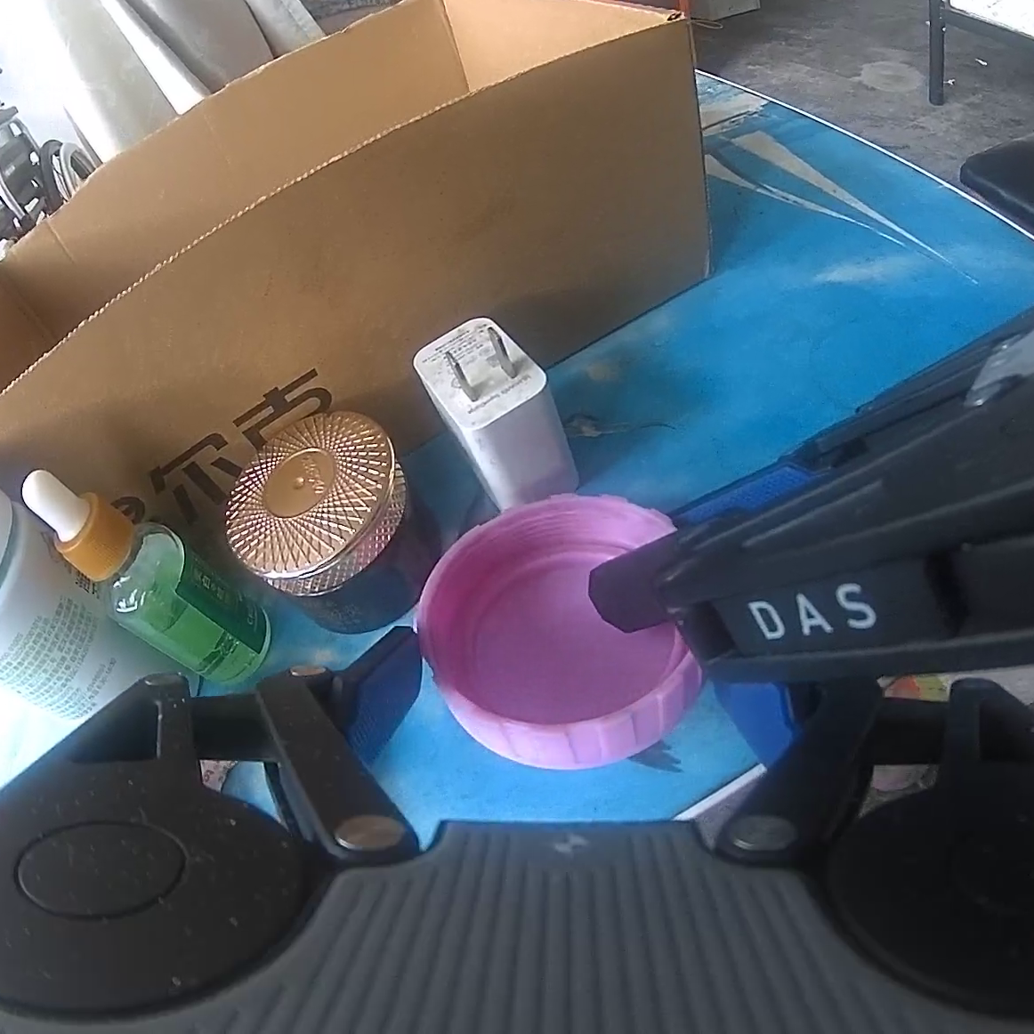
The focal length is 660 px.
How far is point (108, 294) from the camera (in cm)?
31.2
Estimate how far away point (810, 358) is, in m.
0.222
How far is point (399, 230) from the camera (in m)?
0.177
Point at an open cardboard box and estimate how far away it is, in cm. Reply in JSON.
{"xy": [348, 234], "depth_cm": 17.0}
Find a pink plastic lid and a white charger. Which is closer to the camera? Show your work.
Pink plastic lid: pixel (562, 642), depth: about 15.0 cm
White charger: pixel (495, 412), depth: about 17.2 cm
Depths: 15.0 < 17.2
Answer: pink plastic lid
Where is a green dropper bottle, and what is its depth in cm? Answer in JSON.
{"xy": [162, 579], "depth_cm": 15.5}
